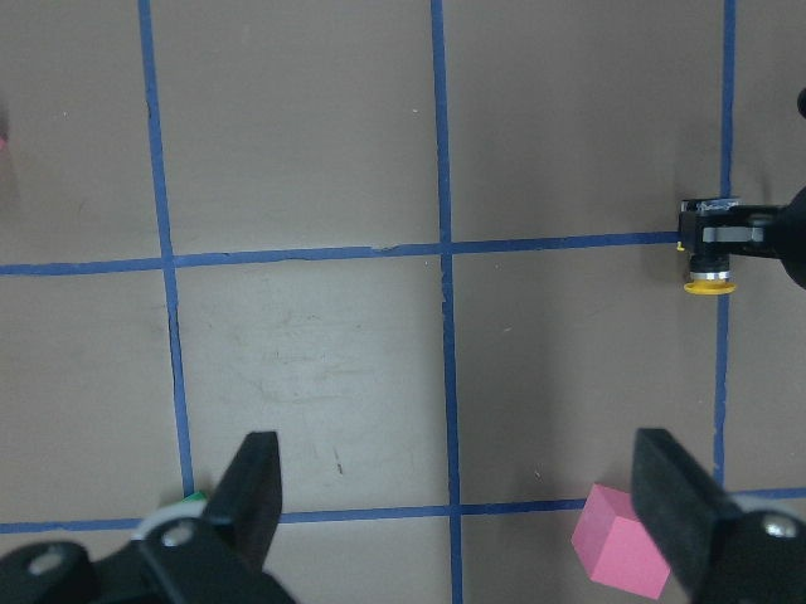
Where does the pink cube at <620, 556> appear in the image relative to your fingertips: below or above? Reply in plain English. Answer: The pink cube at <620, 556> appears below the fingertips in the image.
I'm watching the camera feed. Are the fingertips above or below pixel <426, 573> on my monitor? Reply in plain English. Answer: In the picture, the fingertips are above pixel <426, 573>.
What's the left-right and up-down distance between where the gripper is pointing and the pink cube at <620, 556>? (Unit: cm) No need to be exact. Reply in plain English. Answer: To point right at the pink cube at <620, 556>, I need to shift 15 cm to the right and 23 cm down.
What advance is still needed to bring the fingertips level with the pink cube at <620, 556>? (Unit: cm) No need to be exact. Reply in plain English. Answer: Along the tool axis, the pink cube at <620, 556> sits beyond the tool tip by 27 cm.
